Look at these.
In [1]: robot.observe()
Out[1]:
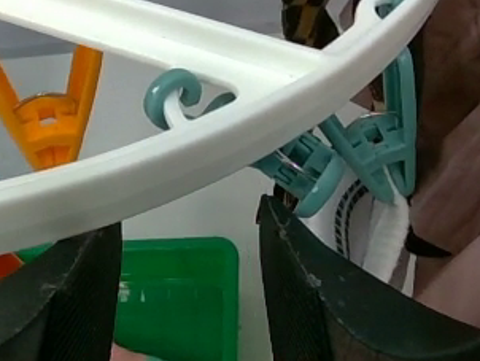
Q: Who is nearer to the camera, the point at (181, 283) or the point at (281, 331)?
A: point at (281, 331)
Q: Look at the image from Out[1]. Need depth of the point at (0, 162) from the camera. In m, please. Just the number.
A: 0.680
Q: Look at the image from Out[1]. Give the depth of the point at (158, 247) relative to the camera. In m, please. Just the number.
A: 0.539
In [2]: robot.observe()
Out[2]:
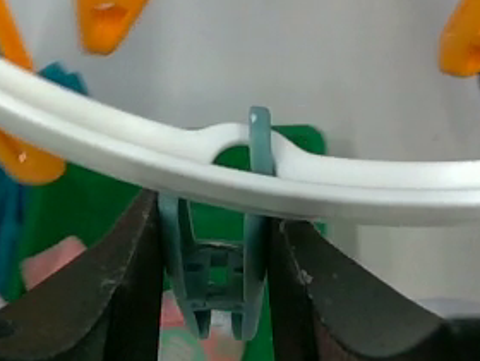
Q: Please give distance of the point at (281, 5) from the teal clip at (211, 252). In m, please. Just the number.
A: 0.579
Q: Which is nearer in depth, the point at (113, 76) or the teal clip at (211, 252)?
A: teal clip at (211, 252)
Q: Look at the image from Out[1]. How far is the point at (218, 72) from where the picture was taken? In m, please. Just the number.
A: 0.118
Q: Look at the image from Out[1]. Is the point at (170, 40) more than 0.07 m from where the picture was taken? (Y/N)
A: Y
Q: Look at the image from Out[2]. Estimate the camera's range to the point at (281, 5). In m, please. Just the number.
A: 0.683
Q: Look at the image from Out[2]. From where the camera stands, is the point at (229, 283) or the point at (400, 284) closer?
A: point at (229, 283)
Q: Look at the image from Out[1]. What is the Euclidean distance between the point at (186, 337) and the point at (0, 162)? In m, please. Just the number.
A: 0.300
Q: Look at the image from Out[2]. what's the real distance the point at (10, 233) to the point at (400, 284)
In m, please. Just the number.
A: 0.334
